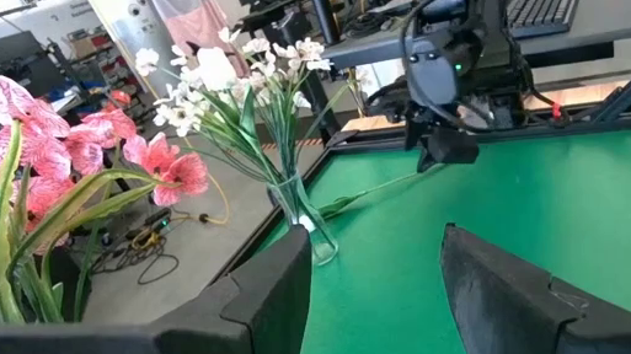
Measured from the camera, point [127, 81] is 5.63 metres away.
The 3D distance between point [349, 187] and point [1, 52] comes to 2.97 metres.
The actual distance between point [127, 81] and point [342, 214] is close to 5.78 metres.
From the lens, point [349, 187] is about 0.72 metres away.
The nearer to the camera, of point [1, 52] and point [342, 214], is point [342, 214].
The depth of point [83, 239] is 3.08 metres.
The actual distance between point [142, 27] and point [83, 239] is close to 3.46 metres.
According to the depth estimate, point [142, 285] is 2.39 metres from the camera.
